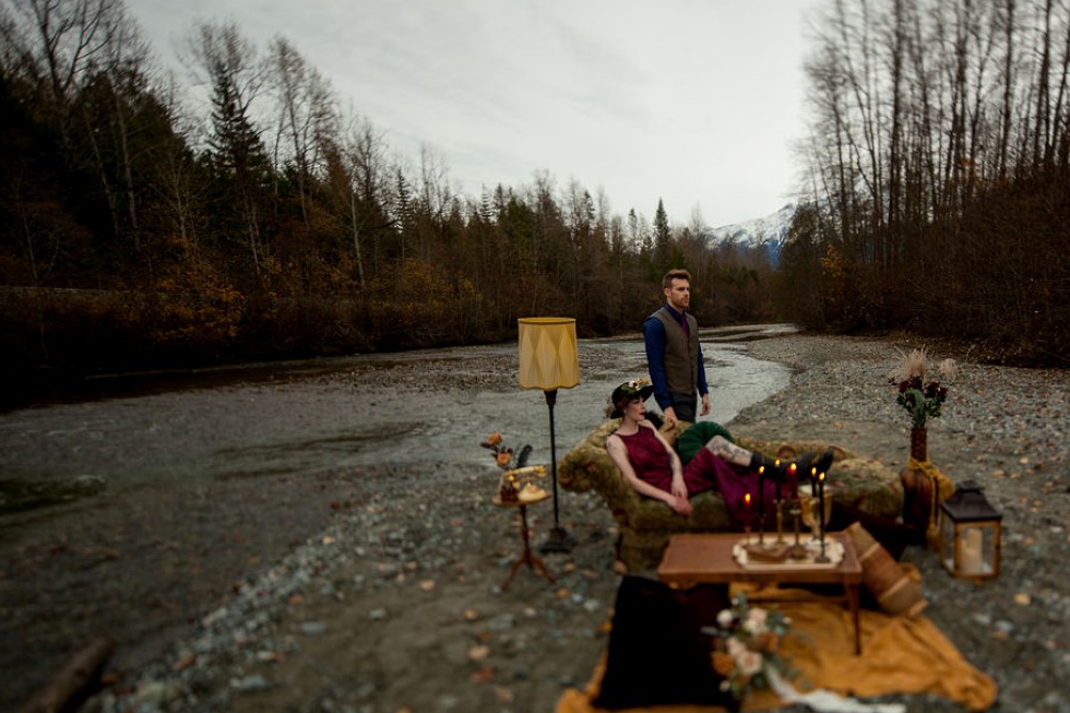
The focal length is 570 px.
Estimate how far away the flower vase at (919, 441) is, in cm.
556.6
